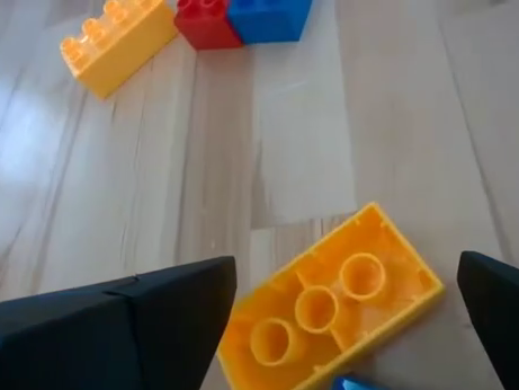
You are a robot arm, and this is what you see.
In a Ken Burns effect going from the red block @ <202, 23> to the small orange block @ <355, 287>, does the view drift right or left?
right
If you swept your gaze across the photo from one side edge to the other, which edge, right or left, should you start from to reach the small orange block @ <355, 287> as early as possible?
right
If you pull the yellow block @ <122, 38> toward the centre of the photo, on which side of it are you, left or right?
right
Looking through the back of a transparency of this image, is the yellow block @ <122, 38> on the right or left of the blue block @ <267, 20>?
right
